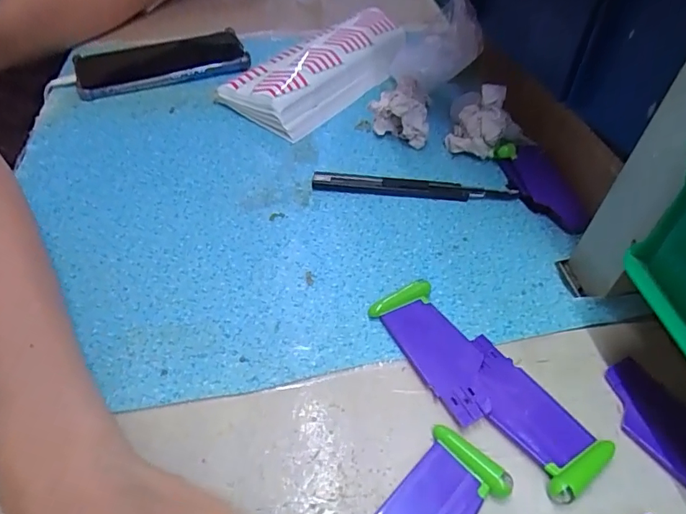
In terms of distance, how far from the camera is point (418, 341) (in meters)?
0.286

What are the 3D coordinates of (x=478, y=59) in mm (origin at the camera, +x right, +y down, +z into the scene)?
(117, -171, 406)

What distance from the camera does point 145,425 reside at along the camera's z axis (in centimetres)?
25.4

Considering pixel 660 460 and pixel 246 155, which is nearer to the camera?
pixel 660 460

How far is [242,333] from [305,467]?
0.291 feet

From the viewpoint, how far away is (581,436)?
24.8 cm

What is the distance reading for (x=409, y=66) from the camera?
470mm

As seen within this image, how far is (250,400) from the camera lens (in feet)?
0.869

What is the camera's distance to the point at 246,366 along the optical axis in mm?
277

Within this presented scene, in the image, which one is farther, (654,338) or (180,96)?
(180,96)

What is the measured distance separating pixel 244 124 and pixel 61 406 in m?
0.288

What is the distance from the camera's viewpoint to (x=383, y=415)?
0.854ft

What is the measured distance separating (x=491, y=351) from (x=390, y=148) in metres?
0.211

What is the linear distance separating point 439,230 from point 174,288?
190mm

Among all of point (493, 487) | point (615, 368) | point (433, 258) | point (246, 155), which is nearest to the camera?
point (493, 487)

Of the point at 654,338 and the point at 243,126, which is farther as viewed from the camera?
the point at 243,126

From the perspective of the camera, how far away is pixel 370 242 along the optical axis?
0.343 metres

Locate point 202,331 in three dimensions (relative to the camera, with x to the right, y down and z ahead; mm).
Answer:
(-86, 46, 293)

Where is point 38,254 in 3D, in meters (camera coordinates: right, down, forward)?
(-0.172, -0.001, 0.271)

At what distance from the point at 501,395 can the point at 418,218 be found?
5.76 inches

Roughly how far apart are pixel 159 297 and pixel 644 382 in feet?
0.975

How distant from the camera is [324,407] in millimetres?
262

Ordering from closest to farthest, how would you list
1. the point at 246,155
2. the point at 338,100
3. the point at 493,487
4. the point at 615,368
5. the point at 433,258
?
the point at 493,487 < the point at 615,368 < the point at 433,258 < the point at 246,155 < the point at 338,100
